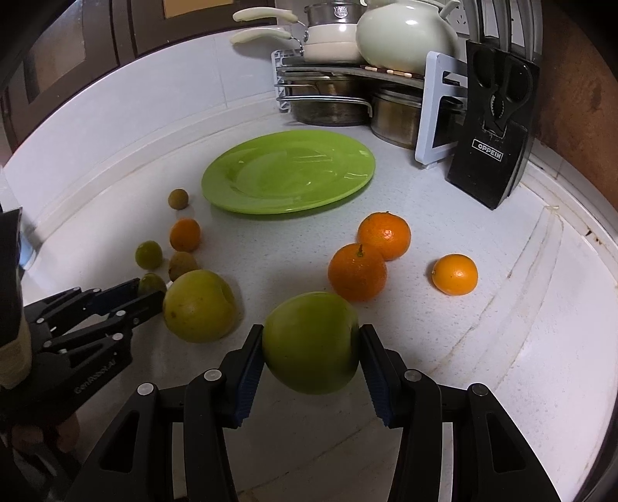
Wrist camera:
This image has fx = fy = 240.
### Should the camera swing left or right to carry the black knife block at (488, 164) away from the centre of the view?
left

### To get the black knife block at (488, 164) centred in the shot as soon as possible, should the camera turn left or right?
right

